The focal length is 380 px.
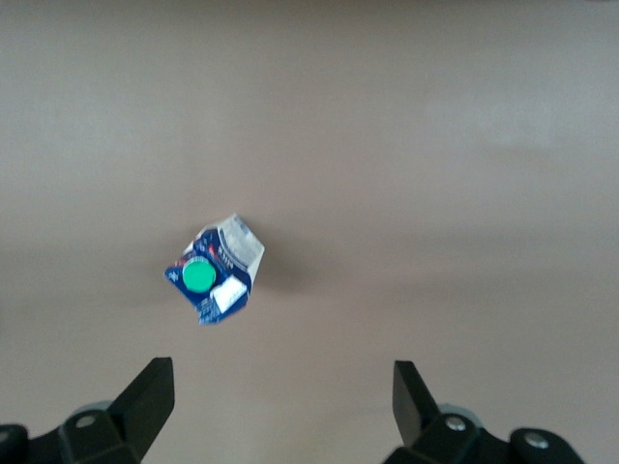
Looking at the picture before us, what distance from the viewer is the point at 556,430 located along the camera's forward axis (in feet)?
2.161

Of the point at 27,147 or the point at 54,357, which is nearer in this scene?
the point at 27,147

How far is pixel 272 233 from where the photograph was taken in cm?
57.3

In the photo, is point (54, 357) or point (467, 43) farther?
point (54, 357)

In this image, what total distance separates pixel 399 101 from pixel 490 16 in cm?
17.4

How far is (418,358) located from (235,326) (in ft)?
1.003

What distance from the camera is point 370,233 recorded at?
0.579 m

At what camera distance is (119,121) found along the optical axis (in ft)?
1.750

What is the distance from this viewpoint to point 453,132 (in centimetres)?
55.8

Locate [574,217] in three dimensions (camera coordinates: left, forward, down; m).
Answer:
(-0.417, 0.590, -0.025)

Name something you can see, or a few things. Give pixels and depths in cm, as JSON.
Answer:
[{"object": "carton", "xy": [215, 269], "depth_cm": 38.8}]

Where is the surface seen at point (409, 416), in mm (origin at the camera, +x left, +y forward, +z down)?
(-34, 129, 63)

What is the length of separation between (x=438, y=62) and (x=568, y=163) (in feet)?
0.845

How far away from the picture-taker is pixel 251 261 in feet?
1.647

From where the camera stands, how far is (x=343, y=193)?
56.7 cm

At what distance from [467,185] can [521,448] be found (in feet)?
1.728

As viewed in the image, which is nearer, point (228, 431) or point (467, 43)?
point (467, 43)

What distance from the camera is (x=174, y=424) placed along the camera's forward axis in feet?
2.043
